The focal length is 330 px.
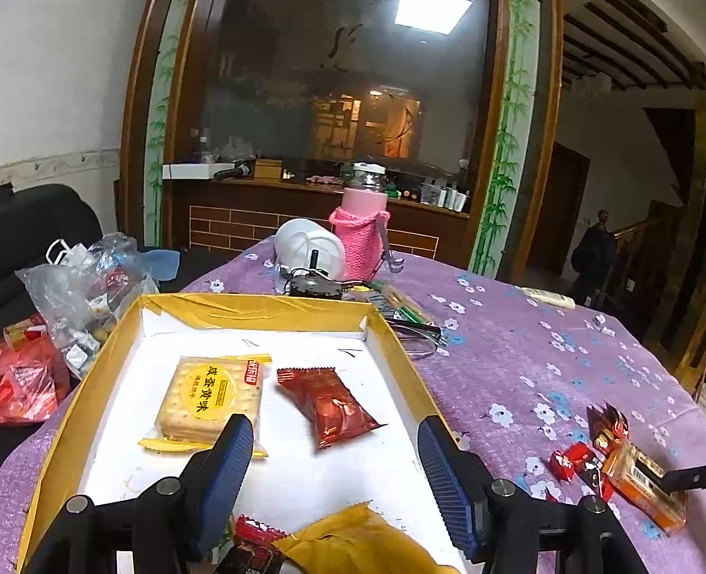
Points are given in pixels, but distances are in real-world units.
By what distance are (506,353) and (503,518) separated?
1.226ft

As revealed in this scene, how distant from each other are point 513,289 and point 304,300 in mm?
500

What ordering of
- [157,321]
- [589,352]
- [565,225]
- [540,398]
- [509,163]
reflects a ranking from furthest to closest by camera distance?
[565,225]
[509,163]
[589,352]
[540,398]
[157,321]

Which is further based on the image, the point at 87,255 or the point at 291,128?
the point at 291,128

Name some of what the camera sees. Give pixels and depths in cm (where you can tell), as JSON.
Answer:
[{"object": "pink-sleeved bottle", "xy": [362, 230], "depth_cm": 48.7}, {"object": "yellow-rimmed white tray", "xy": [254, 312], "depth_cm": 30.1}, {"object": "red bag", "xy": [23, 380]}, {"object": "cracker pack", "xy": [210, 399], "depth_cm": 19.9}, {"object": "dark red wrapper", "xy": [327, 407], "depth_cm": 20.6}, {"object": "yellow packet", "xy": [367, 561], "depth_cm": 10.6}]

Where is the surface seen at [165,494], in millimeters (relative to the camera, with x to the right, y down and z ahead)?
(-48, 52, 63)

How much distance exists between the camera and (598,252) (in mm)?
2507

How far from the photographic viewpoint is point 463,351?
37.6 centimetres

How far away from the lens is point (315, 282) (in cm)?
35.8

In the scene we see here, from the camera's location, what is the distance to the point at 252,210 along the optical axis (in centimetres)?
120.1

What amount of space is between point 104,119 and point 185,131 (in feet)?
1.679

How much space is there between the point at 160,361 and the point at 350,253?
317 mm

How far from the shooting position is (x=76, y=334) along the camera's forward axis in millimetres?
625

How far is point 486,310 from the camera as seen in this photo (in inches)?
20.22

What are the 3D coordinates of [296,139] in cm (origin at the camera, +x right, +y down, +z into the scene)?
(-22.6, -63.0, 129.7)

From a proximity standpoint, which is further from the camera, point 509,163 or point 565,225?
point 565,225

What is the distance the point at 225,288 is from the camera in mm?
401

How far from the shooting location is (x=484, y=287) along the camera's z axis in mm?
607
